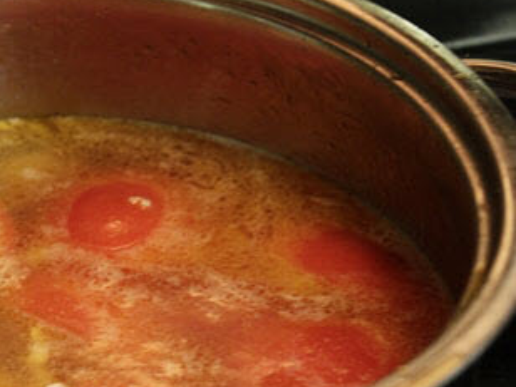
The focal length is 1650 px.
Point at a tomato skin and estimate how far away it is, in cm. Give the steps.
Position in the image: (114, 215)
Endpoints: (67, 228), (163, 201)
Apparent span = √((163 − 67)² + (228 − 201)²) = 100 px
Actual span ≈ 3.1 cm
Distance from the camera = focal length × actual span / apparent span = 1650 × 3.1 / 100 = 51.1 cm
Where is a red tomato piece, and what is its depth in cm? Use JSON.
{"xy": [319, 367], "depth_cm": 46.2}
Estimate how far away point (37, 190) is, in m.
0.534
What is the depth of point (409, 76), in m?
0.479
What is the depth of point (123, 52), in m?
0.554
